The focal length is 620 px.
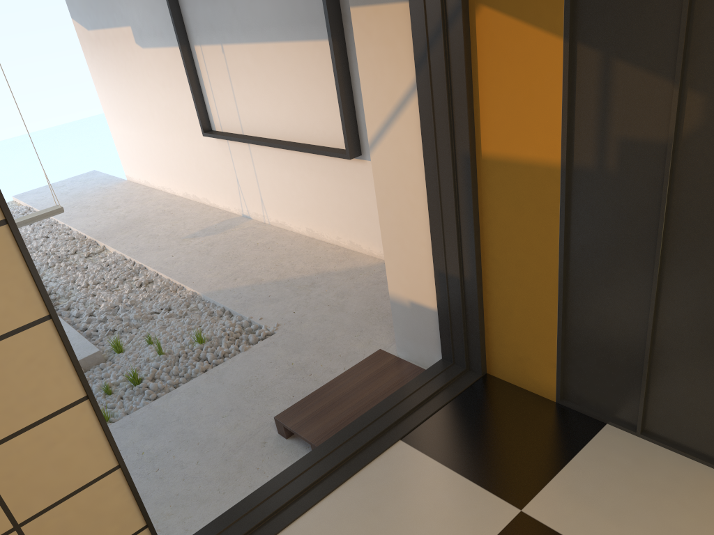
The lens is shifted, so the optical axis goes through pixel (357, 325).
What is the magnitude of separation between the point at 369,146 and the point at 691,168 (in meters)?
1.38

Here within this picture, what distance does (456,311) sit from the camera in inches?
109

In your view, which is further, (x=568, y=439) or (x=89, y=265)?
(x=89, y=265)

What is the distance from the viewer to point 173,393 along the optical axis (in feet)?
11.0

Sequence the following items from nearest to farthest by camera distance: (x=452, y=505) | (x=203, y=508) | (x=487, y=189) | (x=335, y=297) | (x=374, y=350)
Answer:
(x=452, y=505)
(x=487, y=189)
(x=203, y=508)
(x=374, y=350)
(x=335, y=297)

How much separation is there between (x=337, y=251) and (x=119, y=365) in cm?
180

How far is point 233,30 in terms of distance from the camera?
14.8 feet

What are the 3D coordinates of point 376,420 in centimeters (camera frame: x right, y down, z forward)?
(9, 41, 267)

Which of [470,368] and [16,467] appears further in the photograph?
[470,368]

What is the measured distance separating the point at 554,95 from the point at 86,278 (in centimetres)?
415

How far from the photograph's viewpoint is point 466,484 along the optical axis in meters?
2.30

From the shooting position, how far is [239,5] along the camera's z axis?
4.33 metres

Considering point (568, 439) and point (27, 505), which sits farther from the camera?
point (568, 439)

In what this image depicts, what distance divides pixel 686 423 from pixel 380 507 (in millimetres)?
1149

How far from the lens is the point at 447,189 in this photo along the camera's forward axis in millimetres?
2481

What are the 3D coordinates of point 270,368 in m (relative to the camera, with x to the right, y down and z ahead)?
(-0.48, 0.24, 3.43)

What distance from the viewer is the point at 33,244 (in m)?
6.01

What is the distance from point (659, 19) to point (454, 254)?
1146 mm

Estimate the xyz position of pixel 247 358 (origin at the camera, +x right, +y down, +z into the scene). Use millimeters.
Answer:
(-630, 189, 3553)

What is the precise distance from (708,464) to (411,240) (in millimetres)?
1498

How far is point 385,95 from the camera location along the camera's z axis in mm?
2572

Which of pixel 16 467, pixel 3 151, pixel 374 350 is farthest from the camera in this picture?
pixel 3 151

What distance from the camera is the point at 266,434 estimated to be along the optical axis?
2.94 meters
